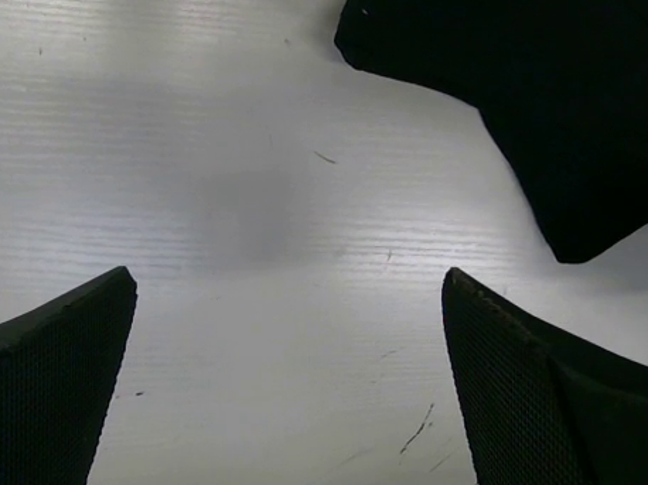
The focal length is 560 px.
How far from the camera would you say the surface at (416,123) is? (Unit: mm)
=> 277
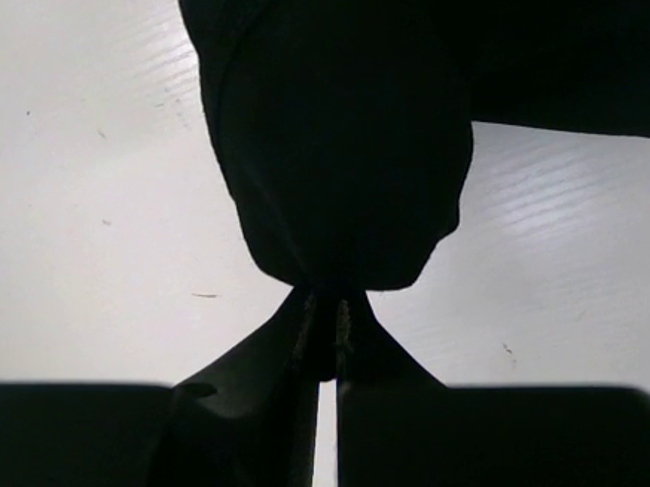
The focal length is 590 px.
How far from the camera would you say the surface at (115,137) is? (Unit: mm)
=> 256
